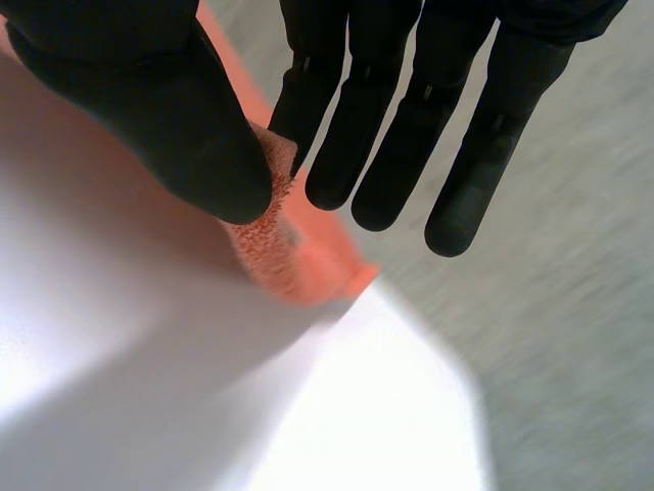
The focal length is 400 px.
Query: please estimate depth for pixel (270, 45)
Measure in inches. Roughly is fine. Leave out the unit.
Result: 23
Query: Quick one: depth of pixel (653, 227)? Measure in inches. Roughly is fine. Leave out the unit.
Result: 20
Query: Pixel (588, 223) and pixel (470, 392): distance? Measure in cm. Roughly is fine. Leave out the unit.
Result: 28
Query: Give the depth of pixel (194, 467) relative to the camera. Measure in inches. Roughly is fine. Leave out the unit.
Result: 8
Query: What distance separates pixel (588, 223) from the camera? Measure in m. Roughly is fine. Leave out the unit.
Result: 0.52
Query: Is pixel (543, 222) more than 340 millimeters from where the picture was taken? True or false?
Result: true
